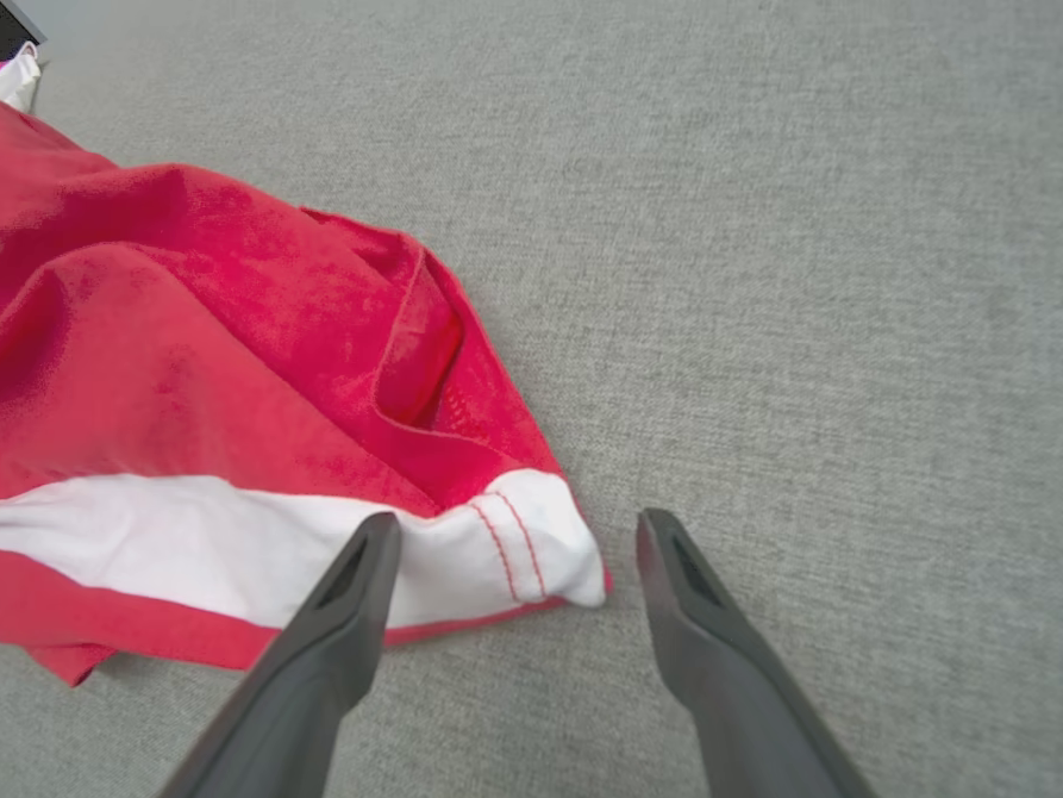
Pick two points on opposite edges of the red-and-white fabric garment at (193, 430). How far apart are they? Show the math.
True span ≈ 11.4 cm
Endpoints: (121, 649), (271, 198)
Span in pixels = √((271 − 121)² + (649 − 198)²) = 475 px
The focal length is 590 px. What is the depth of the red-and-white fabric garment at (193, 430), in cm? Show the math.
Depth = focal length × true span ÷ span in pixels = 590 × 11.4 ÷ 475 = 14.2 cm
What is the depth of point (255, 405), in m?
0.123
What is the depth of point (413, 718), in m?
0.116
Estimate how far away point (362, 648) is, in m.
0.080
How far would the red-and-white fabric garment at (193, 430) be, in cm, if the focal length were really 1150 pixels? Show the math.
Depth = focal length × true span ÷ span in pixels = 1150 × 11.4 ÷ 475 = 27.6 cm
